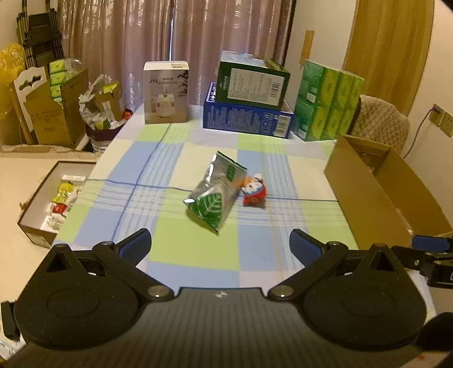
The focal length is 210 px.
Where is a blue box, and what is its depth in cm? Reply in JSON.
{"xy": [219, 115], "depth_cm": 62.1}
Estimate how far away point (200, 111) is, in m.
0.74
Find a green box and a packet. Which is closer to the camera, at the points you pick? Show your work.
Green box: at (249, 79), depth: about 54.7 cm
Packet: at (211, 201), depth: about 38.6 cm
Comparison: 38.6 < 54.7
Closer: packet
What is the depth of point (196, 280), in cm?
29.9
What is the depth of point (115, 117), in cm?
103.8
